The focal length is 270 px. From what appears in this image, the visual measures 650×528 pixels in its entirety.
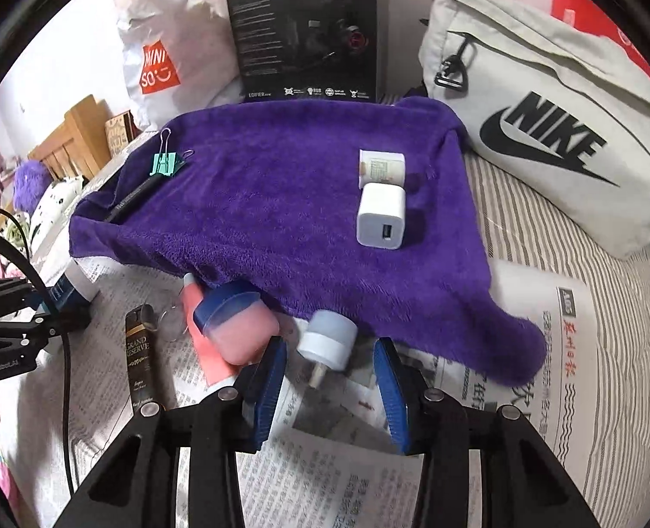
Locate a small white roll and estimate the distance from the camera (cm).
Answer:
(382, 167), 16.9 cm

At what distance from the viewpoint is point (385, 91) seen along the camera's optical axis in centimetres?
35.2

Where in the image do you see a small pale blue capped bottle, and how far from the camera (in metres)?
(328, 338), 0.109 metres

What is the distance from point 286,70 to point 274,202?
0.26 metres

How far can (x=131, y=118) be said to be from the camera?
1.768 feet

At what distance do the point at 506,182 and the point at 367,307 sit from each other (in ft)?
0.68

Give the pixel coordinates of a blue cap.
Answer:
(227,299)

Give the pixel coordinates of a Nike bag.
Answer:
(539, 121)

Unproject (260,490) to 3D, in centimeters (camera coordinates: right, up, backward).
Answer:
(-3.0, -10.1, -8.3)

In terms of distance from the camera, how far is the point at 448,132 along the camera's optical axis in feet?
0.62

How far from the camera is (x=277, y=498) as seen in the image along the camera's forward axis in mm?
81

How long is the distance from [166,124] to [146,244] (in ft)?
0.80

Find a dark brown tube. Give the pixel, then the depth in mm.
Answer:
(137, 353), 118 mm

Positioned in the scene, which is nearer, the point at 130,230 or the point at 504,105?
the point at 130,230

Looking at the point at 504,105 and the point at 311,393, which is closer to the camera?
the point at 311,393

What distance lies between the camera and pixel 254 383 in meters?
0.08

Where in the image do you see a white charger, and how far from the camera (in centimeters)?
[382,216], 13.8 centimeters

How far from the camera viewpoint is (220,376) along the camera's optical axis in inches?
4.31

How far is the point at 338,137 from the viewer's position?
24.1cm

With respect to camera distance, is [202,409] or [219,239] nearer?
[202,409]

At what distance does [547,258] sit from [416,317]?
14.0 cm

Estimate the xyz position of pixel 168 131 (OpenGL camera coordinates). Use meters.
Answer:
(-0.166, 0.143, -0.222)

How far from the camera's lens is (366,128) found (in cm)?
23.4
